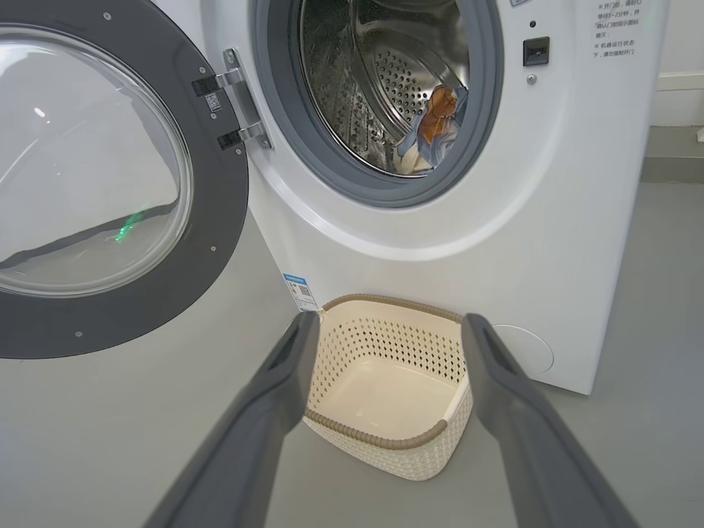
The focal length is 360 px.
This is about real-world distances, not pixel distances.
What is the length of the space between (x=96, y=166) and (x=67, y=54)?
0.113 m

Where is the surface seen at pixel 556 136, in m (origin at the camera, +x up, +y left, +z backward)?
(0.116, -0.186, -0.312)

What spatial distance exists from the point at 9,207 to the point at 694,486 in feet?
2.638

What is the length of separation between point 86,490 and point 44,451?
170mm

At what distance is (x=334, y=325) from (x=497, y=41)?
0.453 metres

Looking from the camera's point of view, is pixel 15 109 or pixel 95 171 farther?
pixel 95 171

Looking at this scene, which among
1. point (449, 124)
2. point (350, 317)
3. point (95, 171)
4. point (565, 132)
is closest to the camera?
point (565, 132)

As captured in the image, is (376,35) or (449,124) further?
(376,35)

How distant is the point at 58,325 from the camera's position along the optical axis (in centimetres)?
44.6

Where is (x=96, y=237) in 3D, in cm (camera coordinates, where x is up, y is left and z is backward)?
(3.1, 29.9, -44.0)

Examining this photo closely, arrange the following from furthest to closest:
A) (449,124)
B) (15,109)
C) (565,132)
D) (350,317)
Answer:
(350,317) > (449,124) > (15,109) > (565,132)

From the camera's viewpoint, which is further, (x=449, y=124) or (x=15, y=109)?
(x=449, y=124)

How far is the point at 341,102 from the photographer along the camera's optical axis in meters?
0.583

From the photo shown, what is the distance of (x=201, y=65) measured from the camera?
0.460 metres

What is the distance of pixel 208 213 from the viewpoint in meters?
0.512

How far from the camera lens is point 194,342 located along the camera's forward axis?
2.752ft

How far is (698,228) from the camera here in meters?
0.710

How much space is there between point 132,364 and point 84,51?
25.96 inches

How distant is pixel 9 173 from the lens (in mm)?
376

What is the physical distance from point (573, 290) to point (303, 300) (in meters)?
0.509

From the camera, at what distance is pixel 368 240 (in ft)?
1.801

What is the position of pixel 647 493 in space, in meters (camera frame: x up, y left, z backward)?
(-0.263, -0.336, -0.375)

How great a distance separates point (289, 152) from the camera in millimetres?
538
